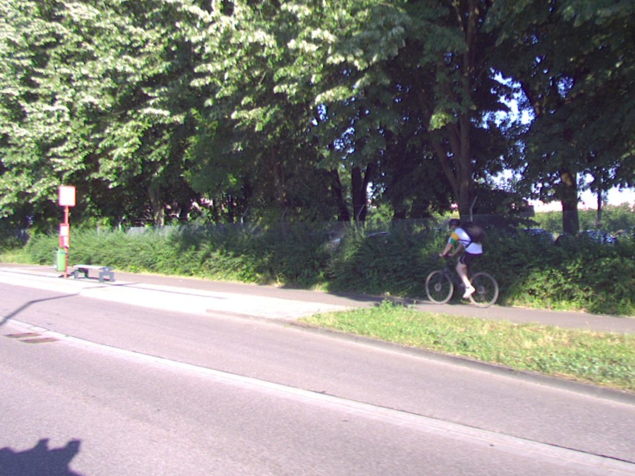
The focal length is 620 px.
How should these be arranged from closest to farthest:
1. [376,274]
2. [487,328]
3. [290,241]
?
[487,328] → [376,274] → [290,241]

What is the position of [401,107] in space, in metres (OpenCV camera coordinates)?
(2.22, -3.35, 16.20)

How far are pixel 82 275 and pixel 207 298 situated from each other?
1053 cm

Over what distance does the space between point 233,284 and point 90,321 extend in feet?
22.2

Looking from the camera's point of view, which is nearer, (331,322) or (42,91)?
(331,322)

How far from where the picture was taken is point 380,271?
15.8 m

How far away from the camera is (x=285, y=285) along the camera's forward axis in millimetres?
17908

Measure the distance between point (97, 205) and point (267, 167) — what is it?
1373 centimetres

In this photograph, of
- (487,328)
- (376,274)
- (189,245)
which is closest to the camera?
(487,328)

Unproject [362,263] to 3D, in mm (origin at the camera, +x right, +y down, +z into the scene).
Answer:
(1185, 642, 15895)

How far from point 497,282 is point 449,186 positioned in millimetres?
8058

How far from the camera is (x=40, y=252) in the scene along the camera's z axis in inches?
1237

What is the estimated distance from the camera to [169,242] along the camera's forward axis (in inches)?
923

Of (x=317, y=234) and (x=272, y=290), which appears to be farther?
(x=317, y=234)

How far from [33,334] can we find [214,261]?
927 centimetres

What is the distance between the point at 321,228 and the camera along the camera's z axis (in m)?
18.7

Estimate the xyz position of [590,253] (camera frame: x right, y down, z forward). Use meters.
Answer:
(5.31, 0.29, 11.63)

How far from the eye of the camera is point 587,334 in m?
8.56

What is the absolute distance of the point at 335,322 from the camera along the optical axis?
33.9ft

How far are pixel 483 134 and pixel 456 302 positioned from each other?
20.0 feet

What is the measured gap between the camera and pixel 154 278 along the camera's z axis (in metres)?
21.6

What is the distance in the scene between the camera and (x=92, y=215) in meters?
33.7

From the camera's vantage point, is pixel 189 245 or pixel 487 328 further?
pixel 189 245
